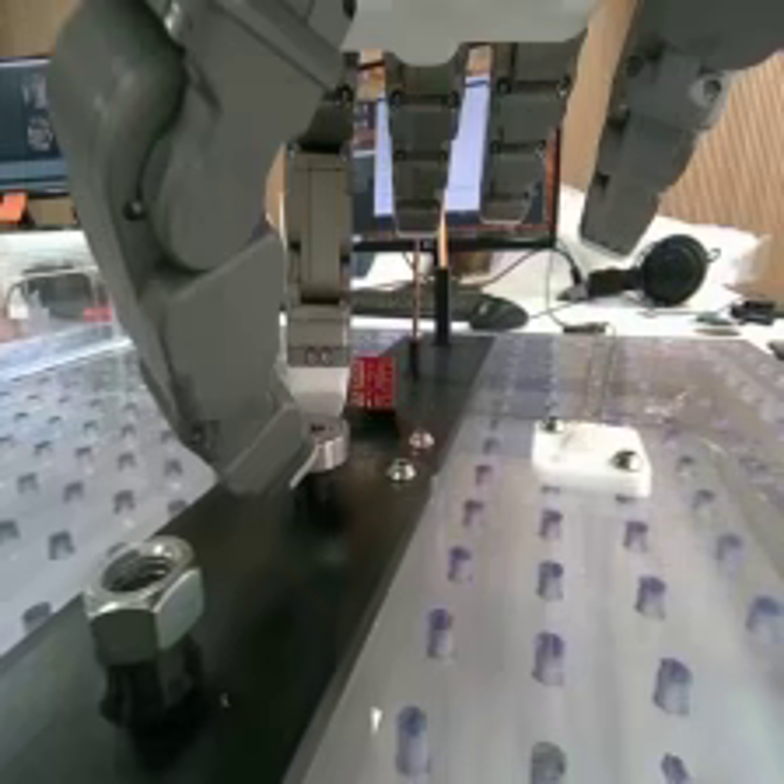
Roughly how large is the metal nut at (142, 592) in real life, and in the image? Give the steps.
Actual size ≈ 2.0 cm
Edges: (129, 547), (160, 651)
Apparent size = √((160 - 129)² + (651 - 547)²) = 109 px
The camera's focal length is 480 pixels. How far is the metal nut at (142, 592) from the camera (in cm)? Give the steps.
Depth = focal length · actual size / apparent size = 480 · 2.0 / 109 = 8.8 cm
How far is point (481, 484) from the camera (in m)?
0.17
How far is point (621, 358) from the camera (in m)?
0.31
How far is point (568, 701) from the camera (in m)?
0.09
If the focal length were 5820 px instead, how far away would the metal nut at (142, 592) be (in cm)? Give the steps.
Depth = focal length · actual size / apparent size = 5820 · 2.0 / 109 = 106.8 cm
